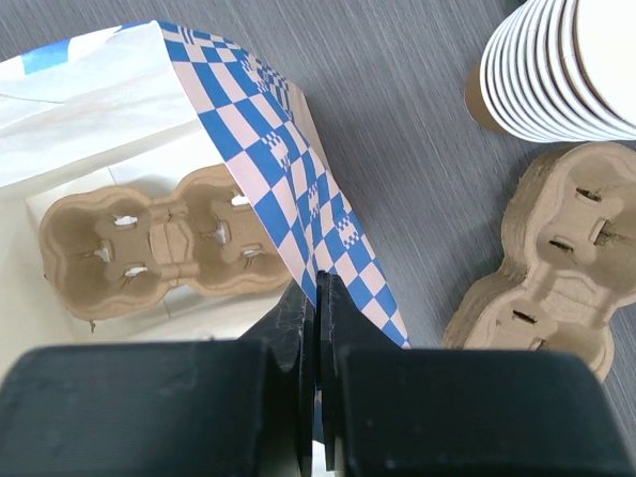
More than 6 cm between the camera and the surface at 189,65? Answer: yes
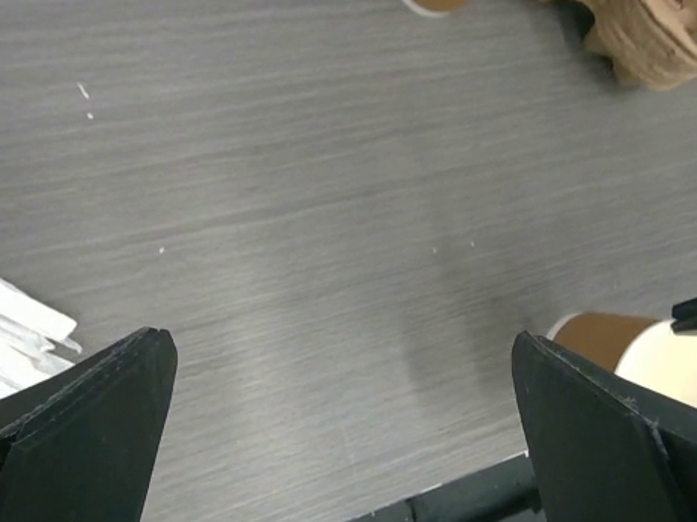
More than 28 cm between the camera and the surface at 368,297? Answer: yes
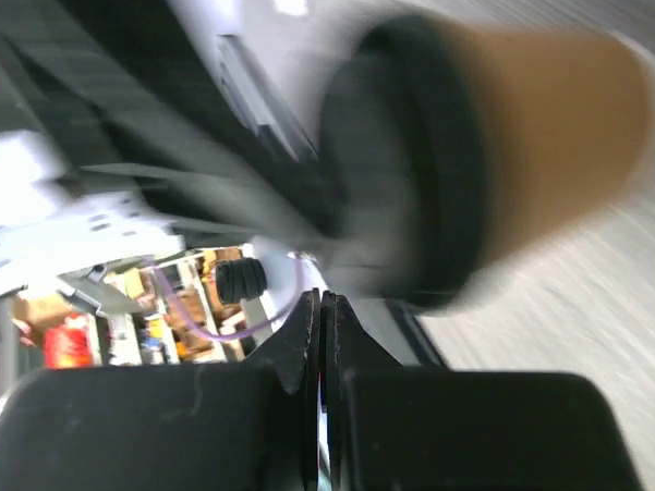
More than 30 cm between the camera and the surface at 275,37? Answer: yes
